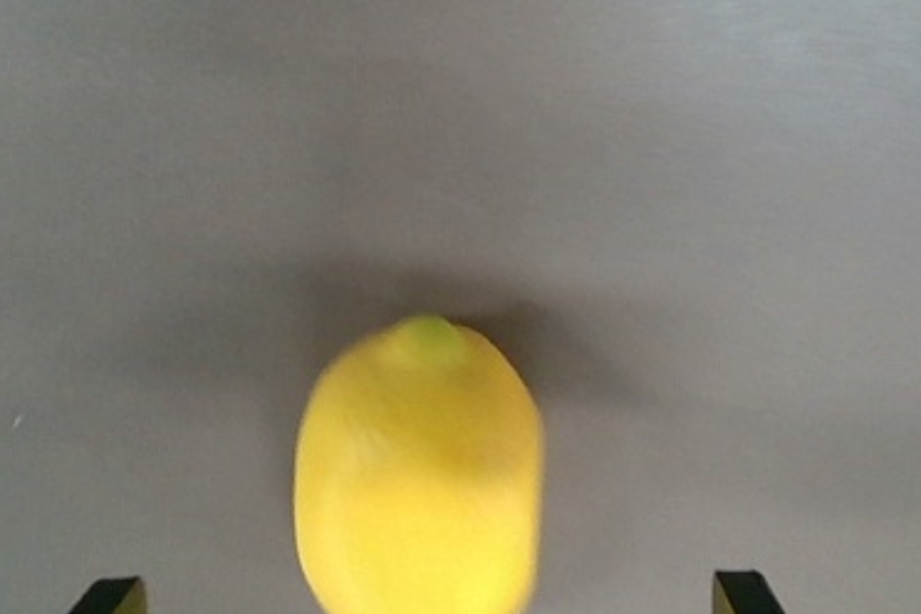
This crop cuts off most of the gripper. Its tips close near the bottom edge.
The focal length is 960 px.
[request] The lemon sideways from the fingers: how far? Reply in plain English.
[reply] Taken left-right from the claw, the lemon is located 0.5 centimeters left.
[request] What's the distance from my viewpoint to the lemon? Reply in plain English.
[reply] Measured from the camera, the lemon is 21.2 centimeters away.
